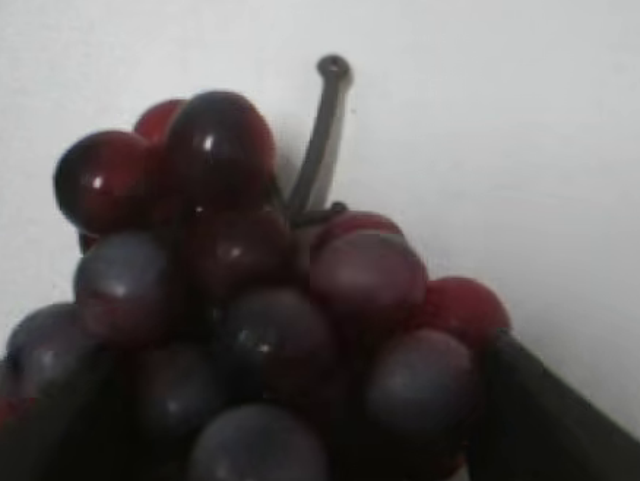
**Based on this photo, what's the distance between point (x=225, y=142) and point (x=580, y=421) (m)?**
About 0.069 metres apart.

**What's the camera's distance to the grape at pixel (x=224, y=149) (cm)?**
11.9 centimetres.

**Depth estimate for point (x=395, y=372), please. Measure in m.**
Maybe 0.108 metres.

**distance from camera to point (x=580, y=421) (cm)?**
The camera is 9.1 centimetres from point (x=580, y=421).

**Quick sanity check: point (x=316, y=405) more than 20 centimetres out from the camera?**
No

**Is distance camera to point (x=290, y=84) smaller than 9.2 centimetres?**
No

